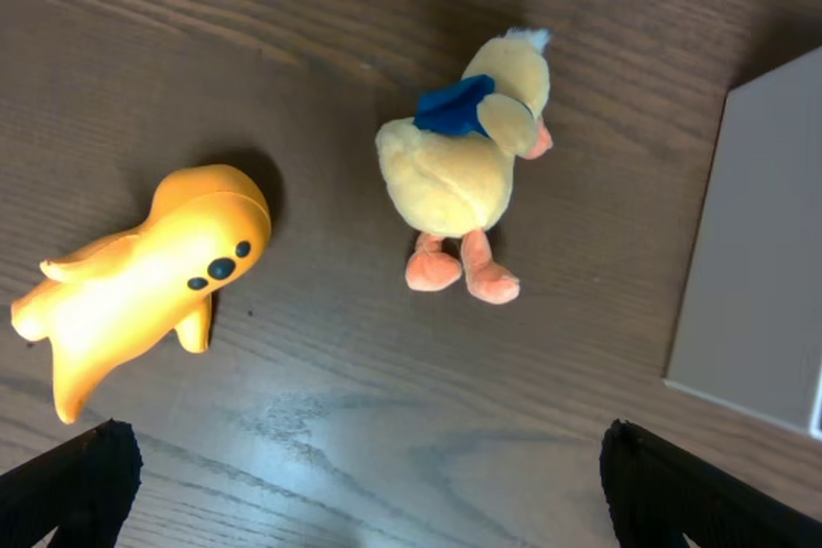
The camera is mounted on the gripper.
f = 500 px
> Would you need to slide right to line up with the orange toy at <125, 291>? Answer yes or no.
No.
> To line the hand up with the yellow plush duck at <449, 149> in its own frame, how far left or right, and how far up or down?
Right 42 millimeters and up 20 millimeters.
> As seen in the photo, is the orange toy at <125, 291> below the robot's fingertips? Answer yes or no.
No.
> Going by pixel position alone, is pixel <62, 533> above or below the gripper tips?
Below.
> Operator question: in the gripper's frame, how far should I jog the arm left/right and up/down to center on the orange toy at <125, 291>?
Left 115 millimeters and down 40 millimeters.
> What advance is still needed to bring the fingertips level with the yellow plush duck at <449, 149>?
174 millimeters.
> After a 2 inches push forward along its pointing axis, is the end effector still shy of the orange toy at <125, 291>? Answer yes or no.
Yes.
